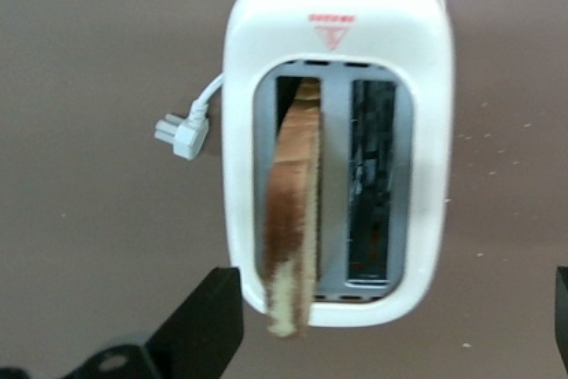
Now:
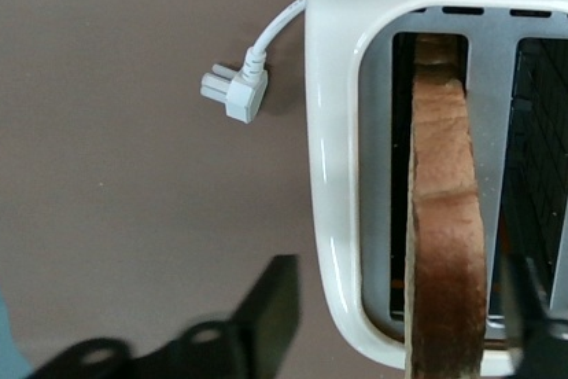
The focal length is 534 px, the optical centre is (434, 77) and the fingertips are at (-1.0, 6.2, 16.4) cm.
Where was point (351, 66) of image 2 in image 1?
[249, 94]
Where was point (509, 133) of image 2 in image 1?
[353, 146]
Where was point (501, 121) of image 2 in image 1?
[344, 132]
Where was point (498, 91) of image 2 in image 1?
[340, 113]
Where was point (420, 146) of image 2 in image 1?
[282, 138]
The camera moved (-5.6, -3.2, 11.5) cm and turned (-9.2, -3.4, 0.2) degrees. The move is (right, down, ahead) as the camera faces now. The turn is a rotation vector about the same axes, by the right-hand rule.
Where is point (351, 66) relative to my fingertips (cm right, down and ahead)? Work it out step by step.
In image 1: (249, 94)
Lens distortion: small
Without the rotation = (249, 94) rotated by (9.2, 3.4, -0.2) degrees = (283, 9)
Disparity in x = 283 - 351 = -68 px
Pixels from centre = 283 - 434 = -151 px
Depth = (focal length × move right - pixels from centre × move ahead) / disparity = (534 × (-5.6) - (-151) × 11.5) / (-68) = (-2990.4 - (-1736.5)) / (-68) = -1253.9 / (-68) = 18.4 cm
Right of the camera = (x - centre x) × depth / focal length = (351 - 434) × 18.4 / 534 = -2.9 cm
Down from the camera = (y - centre y) × depth / focal length = (66 - 77) × 18.4 / 534 = -0.4 cm
From the fingertips = (right, down, depth) - fingertips = (-2.9, -0.4, 18.4) - (-1.0, 6.2, 16.4) = (-1.9, -6.6, 2.0) cm
Would the fingertips close on that exact spot? no
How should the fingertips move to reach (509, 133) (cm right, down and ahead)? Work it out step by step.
In image 1: (353, 146)
Lens distortion: small
Without the rotation = (353, 146) rotated by (9.2, 3.4, -0.2) degrees = (386, 60)
Disparity in x = 386 - 509 = -123 px
Pixels from centre = 386 - 434 = -48 px
Depth = (focal length × move right - pixels from centre × move ahead) / disparity = (534 × (-5.6) - (-48) × 11.5) / (-123) = (-2990.4 - (-552)) / (-123) = -2438.4 / (-123) = 19.8 cm
Right of the camera = (x - centre x) × depth / focal length = (509 - 434) × 19.8 / 534 = 2.8 cm
Down from the camera = (y - centre y) × depth / focal length = (133 - 77) × 19.8 / 534 = 2.1 cm
From the fingertips = (right, down, depth) - fingertips = (2.8, 2.1, 19.8) - (-1.0, 6.2, 16.4) = (3.8, -4.1, 3.4) cm
Would the fingertips close on that exact spot? no
